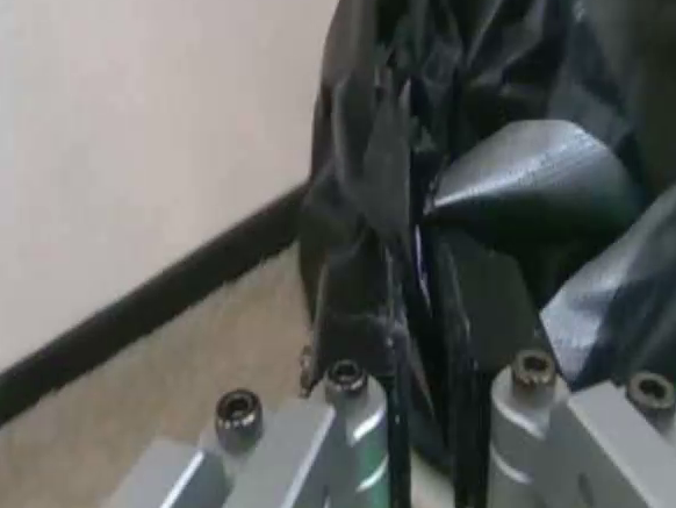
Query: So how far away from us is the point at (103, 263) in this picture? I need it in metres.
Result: Approximately 0.626 metres
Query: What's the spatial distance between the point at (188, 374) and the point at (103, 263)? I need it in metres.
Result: Approximately 0.129 metres
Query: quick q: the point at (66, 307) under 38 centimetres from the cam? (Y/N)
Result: N
